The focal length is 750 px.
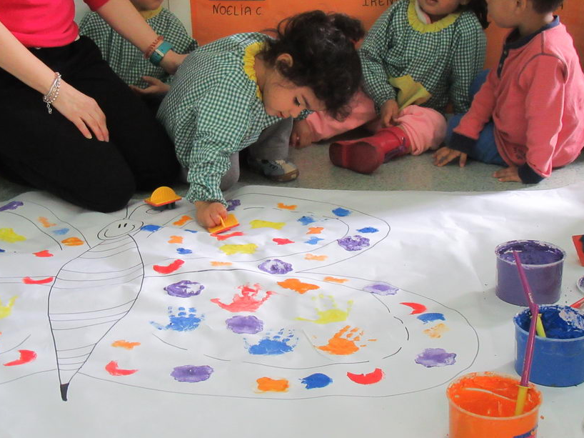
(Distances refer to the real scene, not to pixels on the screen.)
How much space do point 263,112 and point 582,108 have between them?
73 centimetres

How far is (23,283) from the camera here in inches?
47.3

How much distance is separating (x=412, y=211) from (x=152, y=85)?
819 millimetres

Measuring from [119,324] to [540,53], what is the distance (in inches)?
42.9

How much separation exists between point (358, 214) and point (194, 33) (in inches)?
38.8

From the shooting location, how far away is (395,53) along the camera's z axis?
208cm

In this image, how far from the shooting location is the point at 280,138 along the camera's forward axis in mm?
1749

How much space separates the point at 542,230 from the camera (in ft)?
4.50

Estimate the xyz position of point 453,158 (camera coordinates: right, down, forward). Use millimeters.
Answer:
(396, -147, 1837)

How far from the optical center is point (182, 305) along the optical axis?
113cm

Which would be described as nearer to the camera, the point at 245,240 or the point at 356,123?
the point at 245,240

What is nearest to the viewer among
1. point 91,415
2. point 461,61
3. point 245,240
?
point 91,415

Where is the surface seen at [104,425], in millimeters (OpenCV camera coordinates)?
(-217, 239, 860)

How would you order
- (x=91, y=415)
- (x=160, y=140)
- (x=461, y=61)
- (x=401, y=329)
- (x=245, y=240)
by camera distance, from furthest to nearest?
(x=461, y=61) > (x=160, y=140) > (x=245, y=240) > (x=401, y=329) > (x=91, y=415)

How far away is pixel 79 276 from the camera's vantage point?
122cm

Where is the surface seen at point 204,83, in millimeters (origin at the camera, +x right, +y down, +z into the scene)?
(-183, -283, 1556)

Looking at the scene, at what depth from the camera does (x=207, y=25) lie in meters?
2.18

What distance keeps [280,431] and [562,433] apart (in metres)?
0.31

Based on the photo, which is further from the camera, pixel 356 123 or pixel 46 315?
pixel 356 123

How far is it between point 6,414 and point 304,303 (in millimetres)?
448

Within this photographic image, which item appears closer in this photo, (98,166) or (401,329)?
(401,329)

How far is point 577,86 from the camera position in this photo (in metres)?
1.67

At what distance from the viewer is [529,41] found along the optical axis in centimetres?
167
